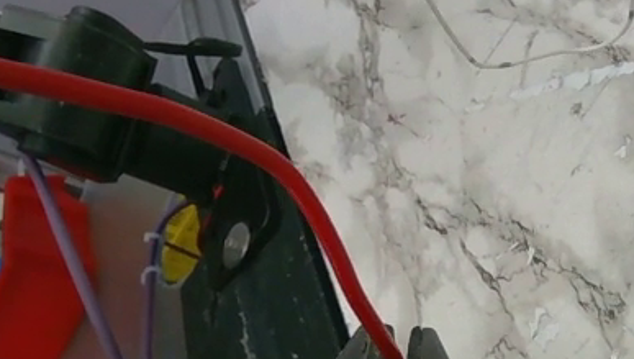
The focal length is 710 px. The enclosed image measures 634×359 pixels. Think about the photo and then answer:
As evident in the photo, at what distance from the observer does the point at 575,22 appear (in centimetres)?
27.8

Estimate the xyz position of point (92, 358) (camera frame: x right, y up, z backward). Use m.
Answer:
(-0.183, -0.149, -0.609)

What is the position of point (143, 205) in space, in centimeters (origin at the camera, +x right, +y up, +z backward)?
(-14.3, -2.4, -62.7)

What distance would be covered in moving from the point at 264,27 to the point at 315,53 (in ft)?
0.328

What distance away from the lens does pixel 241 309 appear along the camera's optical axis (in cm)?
41.8

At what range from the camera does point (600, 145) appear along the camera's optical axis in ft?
0.804

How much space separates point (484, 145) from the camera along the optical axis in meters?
0.298

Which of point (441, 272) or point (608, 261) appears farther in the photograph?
point (441, 272)

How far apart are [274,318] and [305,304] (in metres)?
0.027

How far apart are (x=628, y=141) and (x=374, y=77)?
0.180 m

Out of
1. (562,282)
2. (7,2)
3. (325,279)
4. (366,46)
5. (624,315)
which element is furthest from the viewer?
(7,2)

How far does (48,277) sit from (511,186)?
0.477 m

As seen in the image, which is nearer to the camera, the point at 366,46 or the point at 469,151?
the point at 469,151

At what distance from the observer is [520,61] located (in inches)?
11.71

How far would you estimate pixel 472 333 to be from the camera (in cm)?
26.5

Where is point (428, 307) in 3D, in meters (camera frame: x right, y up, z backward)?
(0.047, -0.053, -0.291)

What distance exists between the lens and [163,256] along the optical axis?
21.63 inches

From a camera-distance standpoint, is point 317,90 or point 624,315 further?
point 317,90

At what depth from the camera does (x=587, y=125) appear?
0.254 m

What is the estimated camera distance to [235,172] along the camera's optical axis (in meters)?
0.476

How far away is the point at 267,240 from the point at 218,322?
0.061m

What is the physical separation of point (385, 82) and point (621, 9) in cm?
14.4

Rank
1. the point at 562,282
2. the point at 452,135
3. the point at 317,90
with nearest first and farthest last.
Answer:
the point at 562,282 → the point at 452,135 → the point at 317,90
